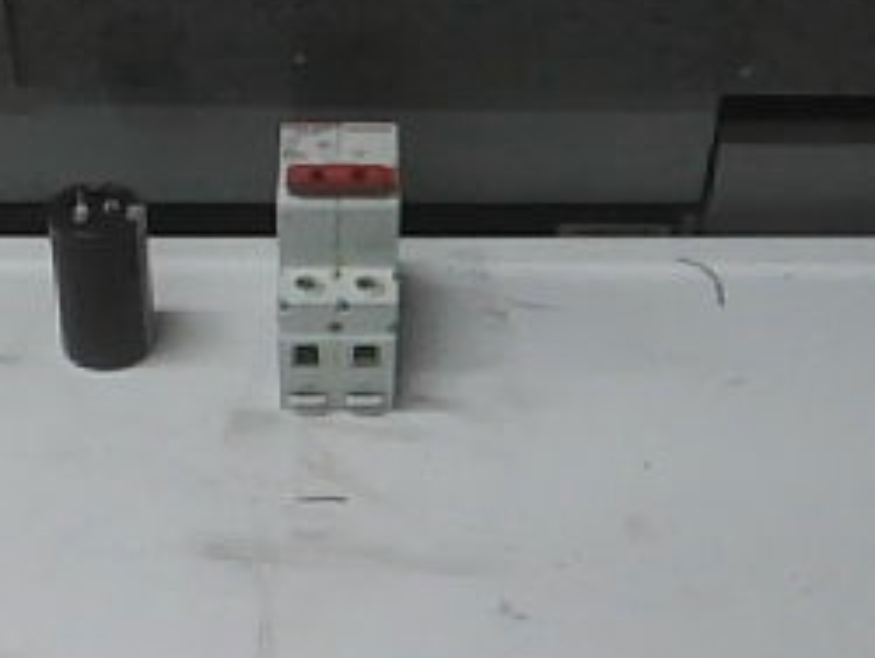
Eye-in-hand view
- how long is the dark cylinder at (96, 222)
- 5.8 centimeters
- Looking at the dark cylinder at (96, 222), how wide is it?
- 2.7 centimeters
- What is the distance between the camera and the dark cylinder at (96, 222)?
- 50.6 centimeters
